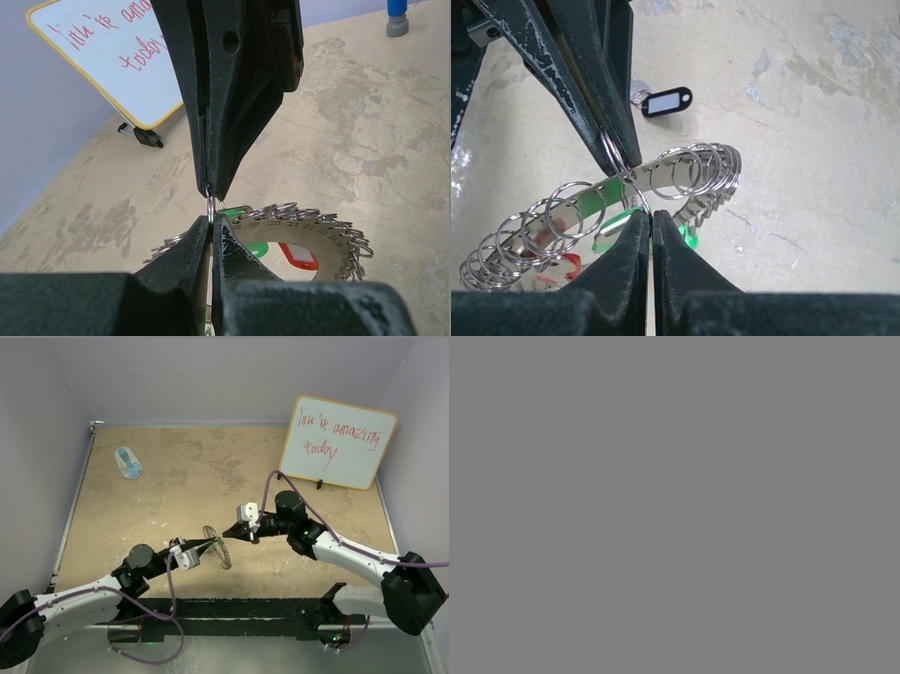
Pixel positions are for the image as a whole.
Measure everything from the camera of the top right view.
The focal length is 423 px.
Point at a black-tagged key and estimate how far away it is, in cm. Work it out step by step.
Position in the image: (664, 100)
Endpoints: (641, 108), (691, 96)
Size in the image = sqrt((691 - 641)**2 + (108 - 96)**2) = 51 px
Physical size ~ 4.6 cm
Distance from the camera = focal length * physical size / size in the image = 423 * 4.6 / 51 = 38.2 cm
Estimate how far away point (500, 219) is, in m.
0.306
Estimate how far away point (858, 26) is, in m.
0.471
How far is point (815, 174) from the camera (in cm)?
37.1
